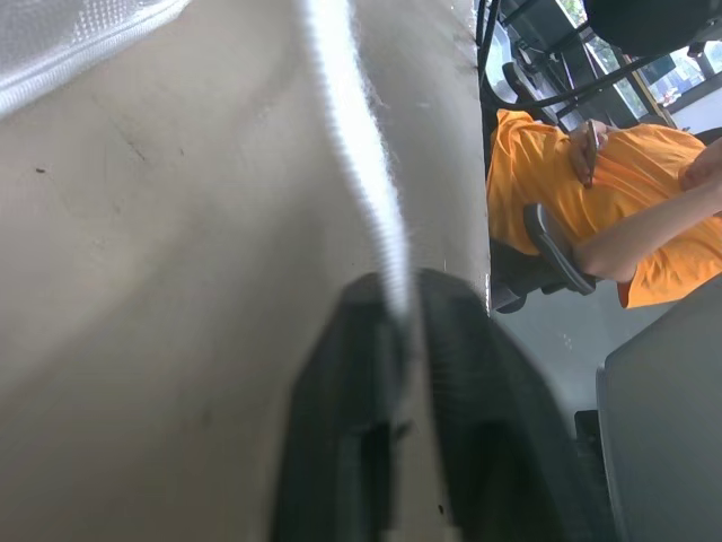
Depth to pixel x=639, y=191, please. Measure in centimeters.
89.1 centimeters
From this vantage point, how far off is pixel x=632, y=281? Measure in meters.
0.888 meters
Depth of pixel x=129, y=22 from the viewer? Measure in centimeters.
11.3 centimeters
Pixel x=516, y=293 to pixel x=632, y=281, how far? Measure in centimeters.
22.3 centimeters
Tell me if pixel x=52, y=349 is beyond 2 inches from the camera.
yes
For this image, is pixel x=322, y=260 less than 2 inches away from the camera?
no
